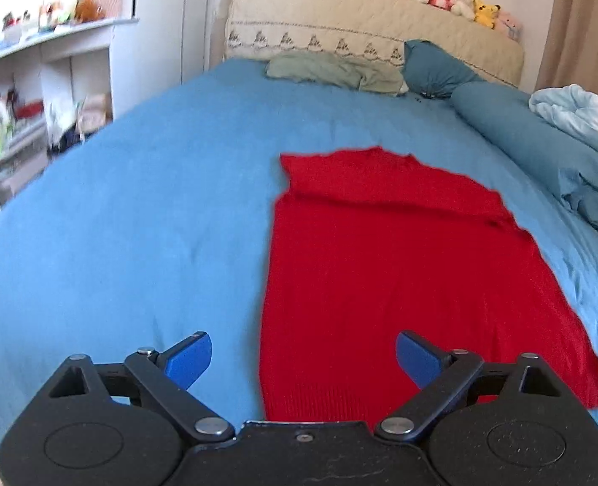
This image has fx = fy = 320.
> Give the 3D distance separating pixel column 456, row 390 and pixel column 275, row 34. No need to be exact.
182 cm
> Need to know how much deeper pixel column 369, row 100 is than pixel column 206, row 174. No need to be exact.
62 cm
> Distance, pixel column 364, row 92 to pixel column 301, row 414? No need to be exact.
132 cm
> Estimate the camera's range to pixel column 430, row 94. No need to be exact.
139 cm
